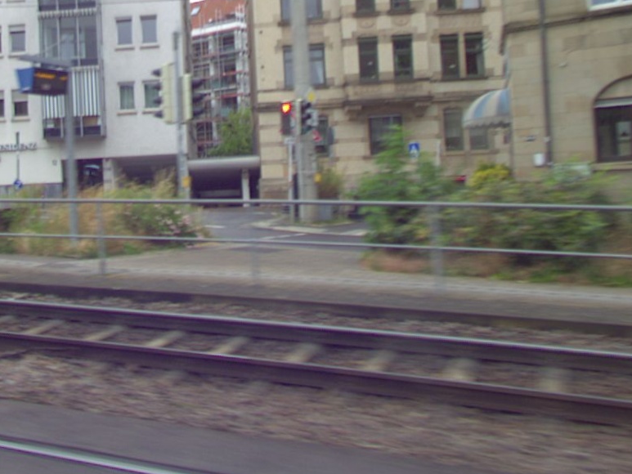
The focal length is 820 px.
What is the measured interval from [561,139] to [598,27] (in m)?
2.68

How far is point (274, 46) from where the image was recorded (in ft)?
131

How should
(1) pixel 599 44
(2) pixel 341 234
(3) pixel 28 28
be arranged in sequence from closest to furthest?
(2) pixel 341 234 → (1) pixel 599 44 → (3) pixel 28 28

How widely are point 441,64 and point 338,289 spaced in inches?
1287

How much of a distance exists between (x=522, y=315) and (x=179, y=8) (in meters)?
34.1

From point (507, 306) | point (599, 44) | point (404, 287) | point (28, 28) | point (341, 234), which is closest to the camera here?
point (507, 306)

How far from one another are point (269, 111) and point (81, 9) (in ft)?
34.3

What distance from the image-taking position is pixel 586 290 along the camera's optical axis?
10556 millimetres

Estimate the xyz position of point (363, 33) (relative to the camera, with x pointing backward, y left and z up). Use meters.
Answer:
(-39.28, -2.15, 9.33)

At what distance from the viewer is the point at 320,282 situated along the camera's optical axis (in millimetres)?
10299

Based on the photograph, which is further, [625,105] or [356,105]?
[356,105]

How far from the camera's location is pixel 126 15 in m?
39.0

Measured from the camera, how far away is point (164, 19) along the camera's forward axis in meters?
39.2

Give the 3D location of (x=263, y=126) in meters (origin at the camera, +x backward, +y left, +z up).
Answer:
(-39.95, 2.54, 5.21)

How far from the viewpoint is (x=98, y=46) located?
42591mm

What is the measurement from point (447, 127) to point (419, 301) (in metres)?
33.2

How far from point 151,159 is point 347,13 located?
12.0m

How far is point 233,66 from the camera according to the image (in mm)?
77828

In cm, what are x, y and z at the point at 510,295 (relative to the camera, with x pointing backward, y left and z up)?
(-958, -201, -59)

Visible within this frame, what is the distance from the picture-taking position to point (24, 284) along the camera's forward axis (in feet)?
31.1

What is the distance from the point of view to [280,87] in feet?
131

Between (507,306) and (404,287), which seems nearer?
(507,306)

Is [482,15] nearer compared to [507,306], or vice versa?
[507,306]
